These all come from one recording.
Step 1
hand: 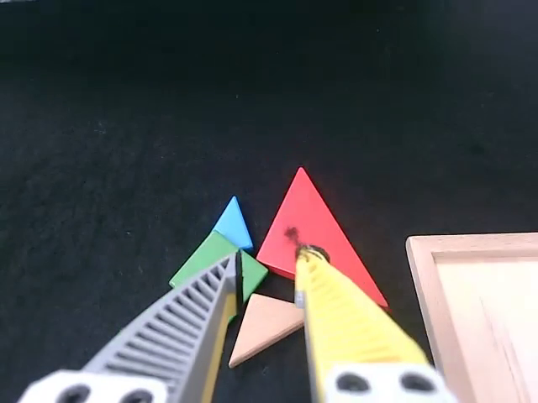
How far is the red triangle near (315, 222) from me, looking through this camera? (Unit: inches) 8.1 in.
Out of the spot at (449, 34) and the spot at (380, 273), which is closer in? The spot at (380, 273) is nearer the lens.
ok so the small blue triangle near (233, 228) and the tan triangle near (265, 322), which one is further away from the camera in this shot The small blue triangle is farther.
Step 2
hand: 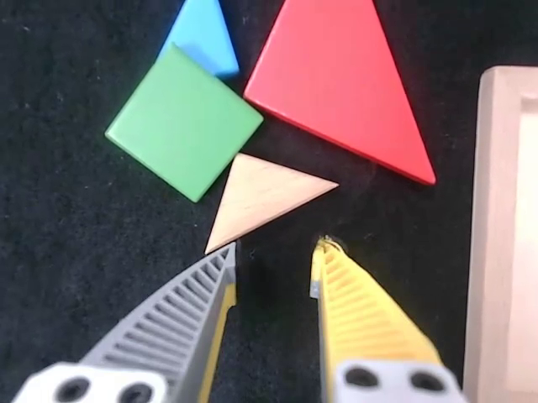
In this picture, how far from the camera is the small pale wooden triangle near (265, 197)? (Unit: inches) Somewhere near 4.9 in.
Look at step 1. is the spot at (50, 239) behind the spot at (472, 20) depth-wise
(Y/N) N
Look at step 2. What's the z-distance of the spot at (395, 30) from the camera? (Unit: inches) Estimated at 5.1 in.
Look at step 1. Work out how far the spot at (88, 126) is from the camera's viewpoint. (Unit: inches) 10.5 in.
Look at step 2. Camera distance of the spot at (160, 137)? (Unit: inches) The spot at (160, 137) sits about 4.7 in away.
